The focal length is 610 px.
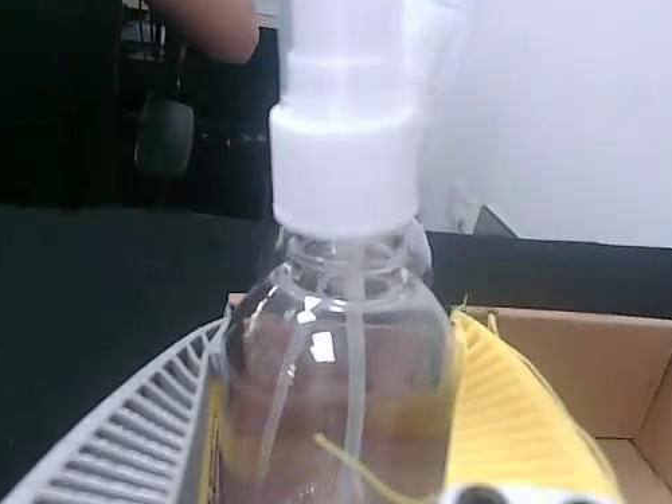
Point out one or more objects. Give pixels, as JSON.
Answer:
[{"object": "clear bottle", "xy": [331, 401]}]

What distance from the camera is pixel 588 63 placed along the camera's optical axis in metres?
1.026

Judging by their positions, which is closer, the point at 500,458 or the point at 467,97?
the point at 500,458

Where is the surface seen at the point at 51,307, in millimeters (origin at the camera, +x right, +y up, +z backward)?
(-122, -23, -261)

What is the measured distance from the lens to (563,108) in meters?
1.080

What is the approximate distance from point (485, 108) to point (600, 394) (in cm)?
118.9

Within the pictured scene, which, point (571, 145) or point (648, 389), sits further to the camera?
point (571, 145)

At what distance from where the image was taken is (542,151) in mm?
1130

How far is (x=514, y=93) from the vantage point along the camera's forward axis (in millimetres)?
1224

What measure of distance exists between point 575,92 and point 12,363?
3.378ft

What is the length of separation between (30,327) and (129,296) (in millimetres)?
44

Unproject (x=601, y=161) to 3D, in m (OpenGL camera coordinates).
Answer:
(0.426, 0.145, -0.984)

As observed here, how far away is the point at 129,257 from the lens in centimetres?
30.8

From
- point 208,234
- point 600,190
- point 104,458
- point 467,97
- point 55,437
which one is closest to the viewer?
point 104,458

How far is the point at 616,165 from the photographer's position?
0.954 meters

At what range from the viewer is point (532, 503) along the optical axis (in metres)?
0.076

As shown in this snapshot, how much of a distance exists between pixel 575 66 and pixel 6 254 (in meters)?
1.011

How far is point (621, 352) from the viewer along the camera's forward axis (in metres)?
0.209
